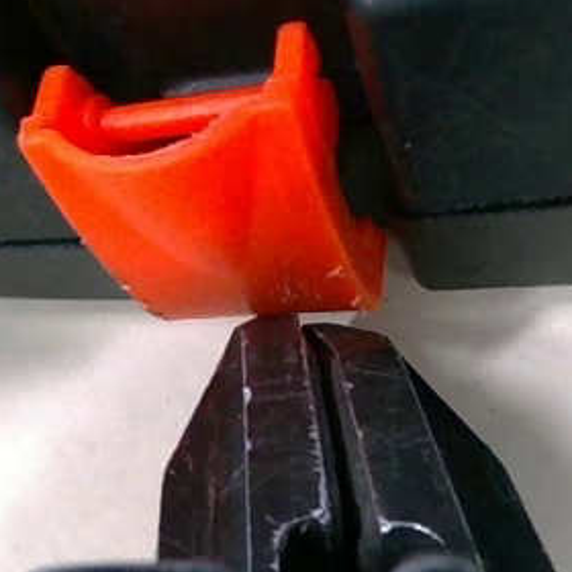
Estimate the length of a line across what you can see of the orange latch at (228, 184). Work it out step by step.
Physical size ≈ 2.7 cm
Edges: (63, 215), (336, 164)
Size in pixels = √((336 − 63)² + (215 − 164)²) = 278 px
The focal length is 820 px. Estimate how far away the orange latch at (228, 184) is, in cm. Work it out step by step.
Depth = focal length × physical size / size in pixels = 820 × 2.7 / 278 = 8.0 cm
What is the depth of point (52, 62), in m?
0.078
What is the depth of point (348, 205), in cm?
8.6
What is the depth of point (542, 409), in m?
0.098
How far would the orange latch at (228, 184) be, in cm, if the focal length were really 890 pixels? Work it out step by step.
Depth = focal length × physical size / size in pixels = 890 × 2.7 / 278 = 8.6 cm
